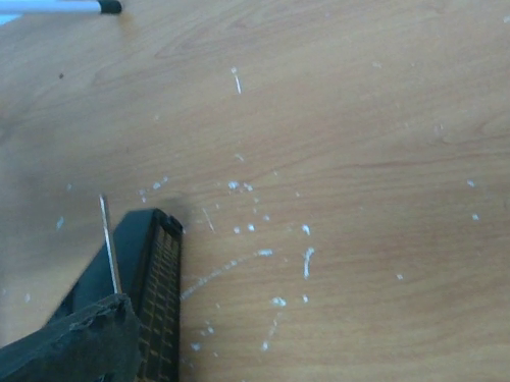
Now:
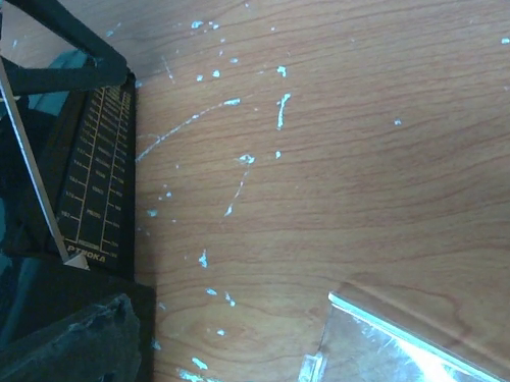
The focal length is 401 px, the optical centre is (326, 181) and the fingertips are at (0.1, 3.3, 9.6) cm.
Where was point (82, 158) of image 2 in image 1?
[148, 306]
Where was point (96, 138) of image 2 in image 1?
[157, 286]
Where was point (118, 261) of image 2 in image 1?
out of view
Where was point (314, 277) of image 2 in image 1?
out of view
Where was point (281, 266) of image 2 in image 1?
out of view
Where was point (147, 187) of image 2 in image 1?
[191, 323]
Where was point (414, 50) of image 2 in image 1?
[409, 220]
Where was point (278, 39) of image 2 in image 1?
[303, 203]
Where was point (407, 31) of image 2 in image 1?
[403, 204]
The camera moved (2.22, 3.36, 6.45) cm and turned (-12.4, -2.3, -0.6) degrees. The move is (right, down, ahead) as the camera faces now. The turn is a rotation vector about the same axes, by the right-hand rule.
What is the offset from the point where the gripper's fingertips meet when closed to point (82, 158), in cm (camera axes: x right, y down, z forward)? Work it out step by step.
Same point in image 1: (148, 306)
Lens distortion: small
Corrected for the turn = (148, 306) rotated by (12.4, 2.3, 0.6) degrees = (173, 213)
Parallax in x = 173 - 82 = 91 px
Pixels from centre = 173 - 326 = -153 px
Depth = (focal length × move right - pixels from centre × move ahead) / parallax = (401 × 2.22 - (-153) × 6.45) / 91 = (890.22 - (-986.85)) / 91 = 1877.07 / 91 = 20.6 cm
Right of the camera = (x - centre x) × depth / focal length = (82 - 326) × 20.6 / 401 = -12.5 cm
Down from the camera = (y - centre y) × depth / focal length = (158 - 181) × 20.6 / 401 = -1.2 cm
Offset = (right, down, depth) - fingertips = (-12.5, -1.2, 20.6) - (0.1, 3.3, 9.6) = (-12.6, -4.5, 11.0) cm
Between the fingers? no
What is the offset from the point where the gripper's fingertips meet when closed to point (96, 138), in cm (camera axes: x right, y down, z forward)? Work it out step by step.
Same point in image 1: (157, 286)
Lens distortion: small
Corrected for the turn = (157, 286) rotated by (12.4, 2.3, 0.6) degrees = (180, 194)
Parallax in x = 180 - 96 = 84 px
Pixels from centre = 180 - 326 = -146 px
Depth = (focal length × move right - pixels from centre × move ahead) / parallax = (401 × 2.22 - (-146) × 6.45) / 84 = (890.22 - (-941.7)) / 84 = 1831.92 / 84 = 21.8 cm
Right of the camera = (x - centre x) × depth / focal length = (96 - 326) × 21.8 / 401 = -12.5 cm
Down from the camera = (y - centre y) × depth / focal length = (138 - 181) × 21.8 / 401 = -2.3 cm
Offset = (right, down, depth) - fingertips = (-12.5, -2.3, 21.8) - (0.1, 3.3, 9.6) = (-12.6, -5.6, 12.2) cm
Between the fingers? no
